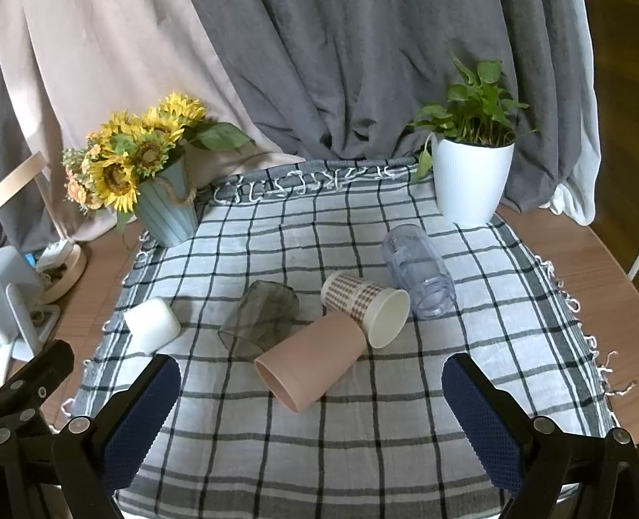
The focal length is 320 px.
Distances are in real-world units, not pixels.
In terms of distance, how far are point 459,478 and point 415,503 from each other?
0.161 ft

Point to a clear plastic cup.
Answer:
[419,269]

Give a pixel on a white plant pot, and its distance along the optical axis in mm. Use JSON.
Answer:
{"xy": [474, 182], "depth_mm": 452}

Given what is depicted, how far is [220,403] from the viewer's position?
343mm

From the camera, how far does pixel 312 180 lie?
654mm

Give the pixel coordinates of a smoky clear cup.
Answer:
(262, 319)

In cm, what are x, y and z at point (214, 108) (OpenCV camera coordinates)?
(-20.3, -29.5, 55.7)

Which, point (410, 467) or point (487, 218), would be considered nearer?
point (410, 467)

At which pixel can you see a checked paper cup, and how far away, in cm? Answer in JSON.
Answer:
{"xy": [366, 305], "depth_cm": 34.8}

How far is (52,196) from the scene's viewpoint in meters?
0.606

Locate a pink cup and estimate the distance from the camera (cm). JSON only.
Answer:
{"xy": [314, 360], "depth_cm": 30.8}

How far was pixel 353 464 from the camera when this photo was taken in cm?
27.3

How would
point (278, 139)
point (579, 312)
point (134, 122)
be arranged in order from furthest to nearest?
1. point (278, 139)
2. point (134, 122)
3. point (579, 312)

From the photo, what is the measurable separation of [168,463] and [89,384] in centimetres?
20.3

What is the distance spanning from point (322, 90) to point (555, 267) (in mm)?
512

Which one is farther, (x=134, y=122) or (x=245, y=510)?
(x=134, y=122)

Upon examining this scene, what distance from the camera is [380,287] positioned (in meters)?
0.362

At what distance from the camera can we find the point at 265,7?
16.99 inches

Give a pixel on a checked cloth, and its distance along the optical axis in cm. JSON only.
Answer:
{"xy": [359, 433], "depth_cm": 29.8}

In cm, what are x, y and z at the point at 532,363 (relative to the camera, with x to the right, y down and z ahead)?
(25.8, 12.4, 31.3)

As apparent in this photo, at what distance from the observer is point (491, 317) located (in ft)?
1.230

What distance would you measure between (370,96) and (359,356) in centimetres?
42.7

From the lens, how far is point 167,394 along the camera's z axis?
0.095m
